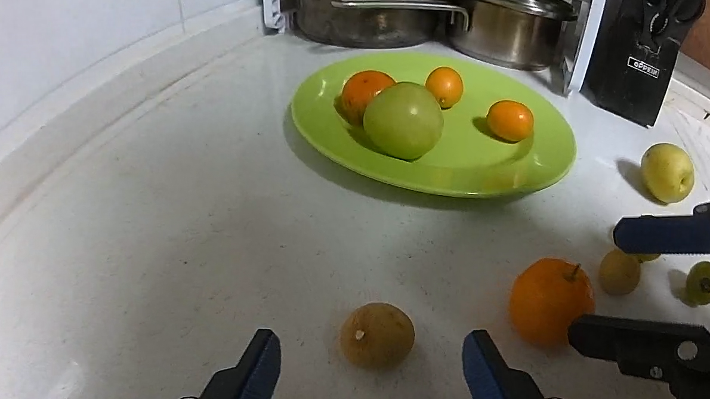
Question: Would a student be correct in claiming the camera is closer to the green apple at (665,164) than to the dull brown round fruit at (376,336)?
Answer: no

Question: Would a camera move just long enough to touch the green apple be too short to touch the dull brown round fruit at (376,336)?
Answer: no

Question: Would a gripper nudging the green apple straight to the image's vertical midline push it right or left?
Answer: left

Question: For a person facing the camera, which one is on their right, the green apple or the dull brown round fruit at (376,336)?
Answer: the dull brown round fruit

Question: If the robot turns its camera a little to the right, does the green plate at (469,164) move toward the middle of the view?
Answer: yes

